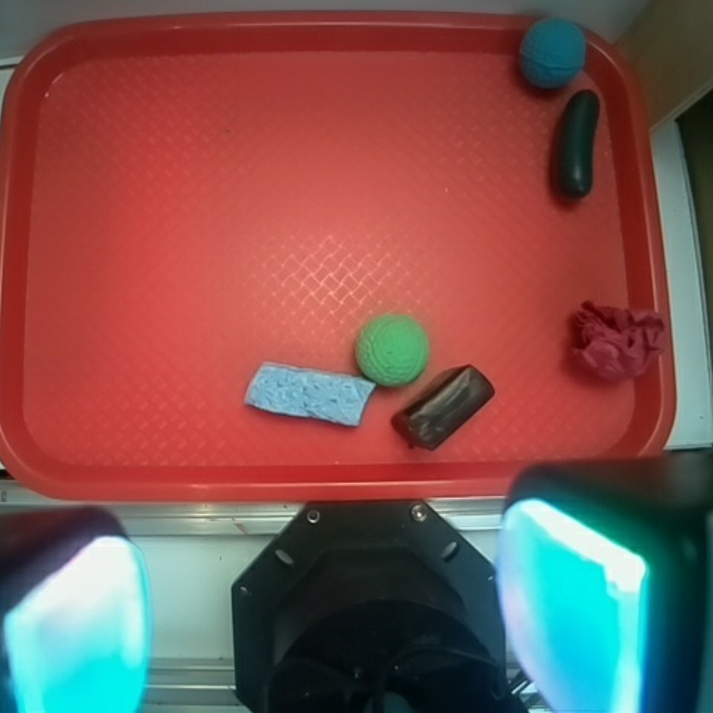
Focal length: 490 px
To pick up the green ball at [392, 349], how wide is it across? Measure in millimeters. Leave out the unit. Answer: 41
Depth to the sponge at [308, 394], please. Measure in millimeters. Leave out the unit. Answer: 275
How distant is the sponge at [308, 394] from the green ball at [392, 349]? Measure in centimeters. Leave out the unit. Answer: 5.3
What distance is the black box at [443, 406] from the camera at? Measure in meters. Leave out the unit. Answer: 0.248
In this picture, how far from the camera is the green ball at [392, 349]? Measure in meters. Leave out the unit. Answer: 0.268
